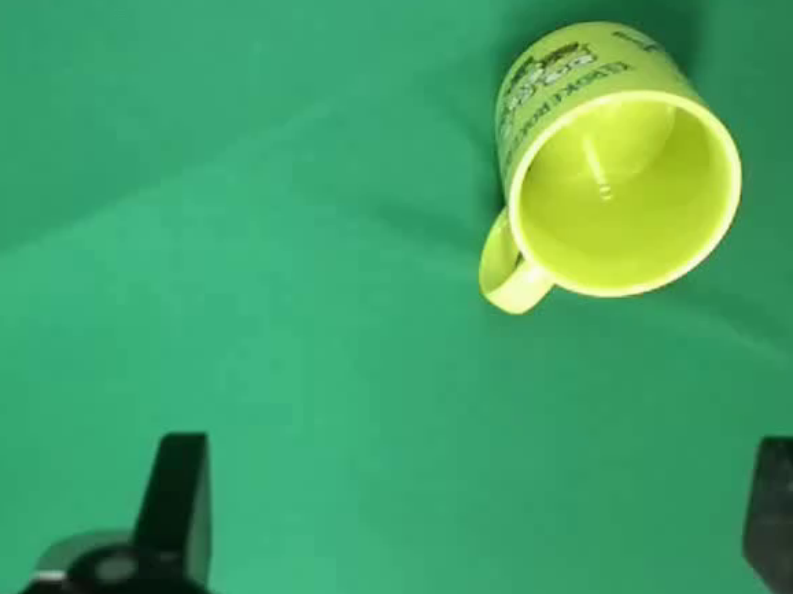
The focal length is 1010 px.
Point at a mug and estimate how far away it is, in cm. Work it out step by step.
Position in the image: (618, 151)
Edges: (603, 297), (630, 28)
Size in pixels = √((630 - 603)² + (297 - 28)²) = 270 px
True size ≈ 11.5 cm
Depth = focal length × true size / size in pixels = 1010 × 11.5 / 270 = 43.0 cm
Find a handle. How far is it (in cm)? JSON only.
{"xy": [515, 281], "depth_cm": 43.1}
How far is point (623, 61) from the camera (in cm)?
39.2
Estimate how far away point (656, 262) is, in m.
0.406
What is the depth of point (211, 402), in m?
0.576
